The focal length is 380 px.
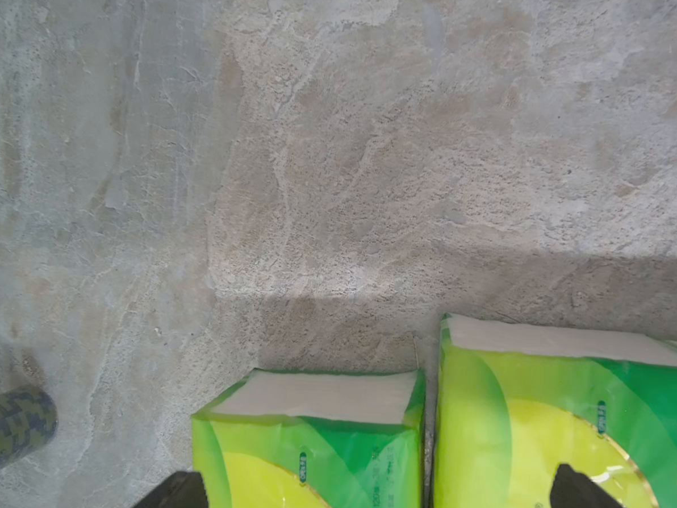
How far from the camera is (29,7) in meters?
0.251

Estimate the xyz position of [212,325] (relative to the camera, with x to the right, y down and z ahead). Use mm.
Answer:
(-71, 39, 228)

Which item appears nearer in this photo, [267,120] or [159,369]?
[267,120]

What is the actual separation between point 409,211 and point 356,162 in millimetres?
37

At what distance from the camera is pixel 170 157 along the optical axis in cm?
23.1

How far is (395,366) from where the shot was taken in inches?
7.94

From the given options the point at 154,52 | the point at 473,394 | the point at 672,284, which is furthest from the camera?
the point at 154,52

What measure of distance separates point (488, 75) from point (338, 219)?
101 millimetres

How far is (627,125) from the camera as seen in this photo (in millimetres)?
169

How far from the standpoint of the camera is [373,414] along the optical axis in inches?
6.04

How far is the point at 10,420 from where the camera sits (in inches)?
9.23

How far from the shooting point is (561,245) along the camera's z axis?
178 millimetres

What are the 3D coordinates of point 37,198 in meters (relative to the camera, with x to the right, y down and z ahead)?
(-0.180, -0.031, 0.255)

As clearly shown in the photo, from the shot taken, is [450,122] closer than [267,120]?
Yes

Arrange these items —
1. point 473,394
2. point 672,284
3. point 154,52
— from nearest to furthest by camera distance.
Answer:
point 473,394
point 672,284
point 154,52

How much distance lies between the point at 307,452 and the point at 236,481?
3.1 cm

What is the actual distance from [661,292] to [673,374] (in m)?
0.067

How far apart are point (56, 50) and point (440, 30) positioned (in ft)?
0.727

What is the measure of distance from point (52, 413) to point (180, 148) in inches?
6.87

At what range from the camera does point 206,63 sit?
0.732ft

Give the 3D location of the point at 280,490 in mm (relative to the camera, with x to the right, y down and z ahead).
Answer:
(-22, 86, 147)

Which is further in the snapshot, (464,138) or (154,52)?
(154,52)

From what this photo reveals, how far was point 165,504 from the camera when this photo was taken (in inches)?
3.26
